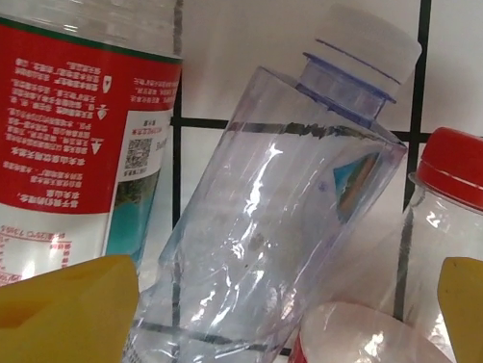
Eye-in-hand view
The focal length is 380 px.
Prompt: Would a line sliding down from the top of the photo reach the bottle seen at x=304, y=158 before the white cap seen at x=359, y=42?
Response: no

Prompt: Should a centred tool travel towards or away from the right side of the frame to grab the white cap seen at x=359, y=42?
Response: towards

